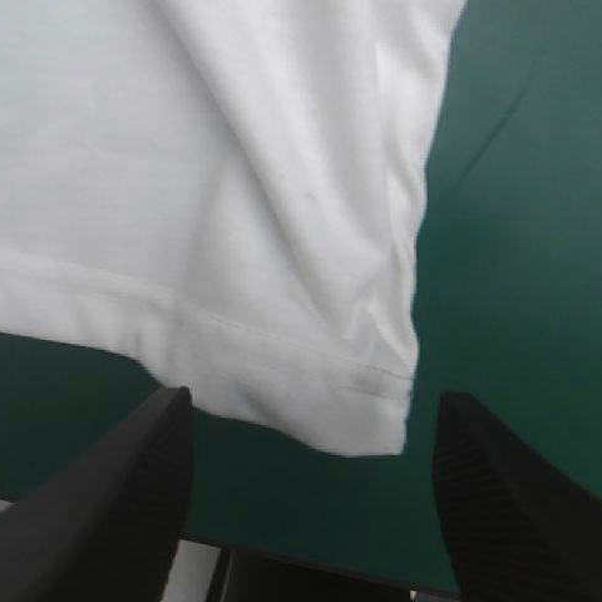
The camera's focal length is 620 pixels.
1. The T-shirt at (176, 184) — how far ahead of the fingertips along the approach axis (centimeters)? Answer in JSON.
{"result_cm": 4.4}
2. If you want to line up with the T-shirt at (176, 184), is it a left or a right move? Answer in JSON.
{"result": "left"}
